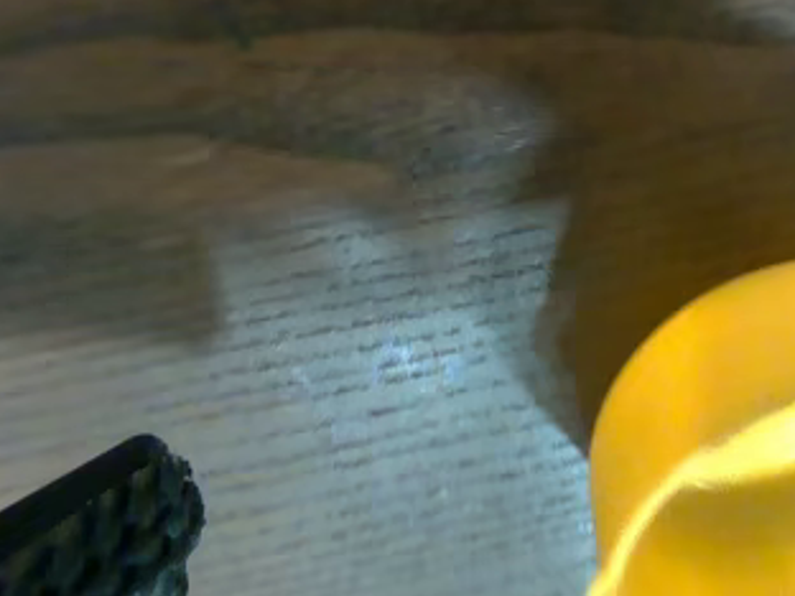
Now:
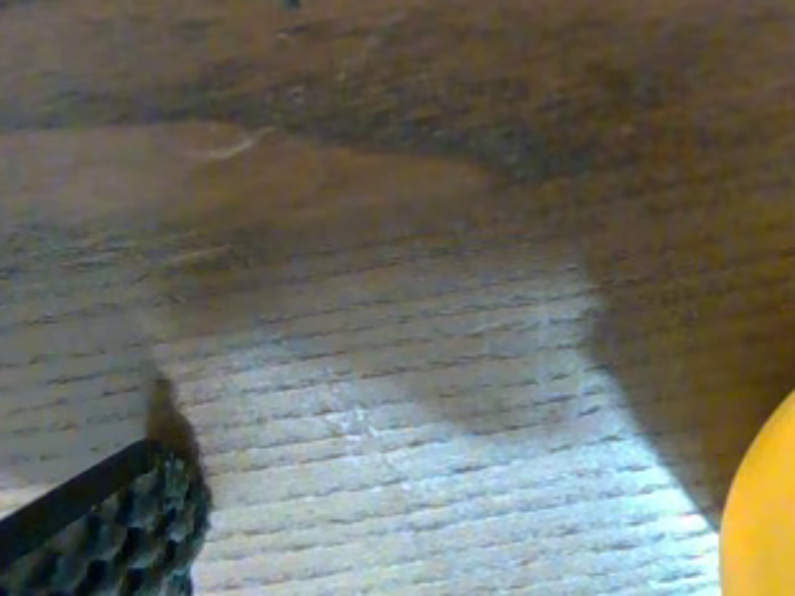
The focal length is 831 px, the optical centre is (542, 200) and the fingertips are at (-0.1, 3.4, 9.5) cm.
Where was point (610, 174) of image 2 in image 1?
[485, 170]
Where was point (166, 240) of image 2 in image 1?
[142, 229]
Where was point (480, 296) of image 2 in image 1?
[389, 267]
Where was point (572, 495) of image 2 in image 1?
[468, 432]
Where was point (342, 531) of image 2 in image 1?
[281, 470]
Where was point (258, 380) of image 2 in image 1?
[214, 342]
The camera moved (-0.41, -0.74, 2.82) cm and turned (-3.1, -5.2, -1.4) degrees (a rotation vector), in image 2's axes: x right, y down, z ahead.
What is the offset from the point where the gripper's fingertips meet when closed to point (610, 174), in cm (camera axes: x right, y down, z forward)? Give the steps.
Same point in image 1: (485, 170)
Lens distortion: small
Without the rotation = (485, 170) rotated by (3.1, 5.2, 1.4) degrees = (562, 124)
Disparity in y = 124 − 174 = -50 px
Pixels from centre = 124 − 200 = -76 px
Depth = (focal length × move down − pixels from centre × move ahead) / disparity = (831 × (-0.74) − (-76) × 2.82) / (-50) = (-614.94 − (-214.32)) / (-50) = -400.62 / (-50) = 8.0 cm
Right of the camera = (x − centre x) × depth / focal length = (610 − 542) × 8.0 / 831 = 0.7 cm
Down from the camera = (y − centre y) × depth / focal length = (174 − 200) × 8.0 / 831 = -0.3 cm
Offset = (right, down, depth) − fingertips = (0.7, -0.3, 8.0) − (-0.1, 3.4, 9.5) = (0.8, -3.7, -1.5) cm
Between the fingers? no
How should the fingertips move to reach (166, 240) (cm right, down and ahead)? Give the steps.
Same point in image 1: (142, 229)
Lens distortion: small
Without the rotation = (142, 229) rotated by (3.1, 5.2, 1.4) degrees = (231, 175)
Disparity in x = 231 − 166 = 65 px
Pixels from centre = 231 − 542 = -311 px
Depth = (focal length × move right − pixels from centre × move ahead) / disparity = (831 × (-0.41) − (-311) × 2.82) / 65 = (-340.71 − (-877.02)) / 65 = 536.31 / 65 = 8.3 cm
Right of the camera = (x − centre x) × depth / focal length = (166 − 542) × 8.3 / 831 = -3.8 cm
Down from the camera = (y − centre y) × depth / focal length = (240 − 200) × 8.3 / 831 = 0.4 cm
Offset = (right, down, depth) − fingertips = (-3.8, 0.4, 8.3) − (-0.1, 3.4, 9.5) = (-3.7, -3.0, -1.2) cm
Between the fingers? no
